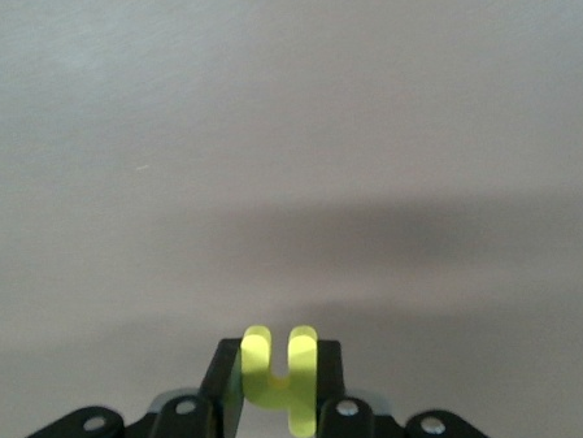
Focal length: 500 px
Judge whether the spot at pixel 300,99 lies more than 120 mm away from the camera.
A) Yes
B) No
A)
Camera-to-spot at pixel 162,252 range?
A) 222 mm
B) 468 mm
A)
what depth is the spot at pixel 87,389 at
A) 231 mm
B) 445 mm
A)
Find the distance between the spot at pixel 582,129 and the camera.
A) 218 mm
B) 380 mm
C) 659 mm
A)
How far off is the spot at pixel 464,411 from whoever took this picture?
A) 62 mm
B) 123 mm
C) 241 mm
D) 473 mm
C)
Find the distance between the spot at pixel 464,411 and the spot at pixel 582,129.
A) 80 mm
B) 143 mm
B)
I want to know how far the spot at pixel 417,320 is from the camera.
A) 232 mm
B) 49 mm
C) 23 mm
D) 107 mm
A)
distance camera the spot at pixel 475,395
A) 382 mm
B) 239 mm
B)
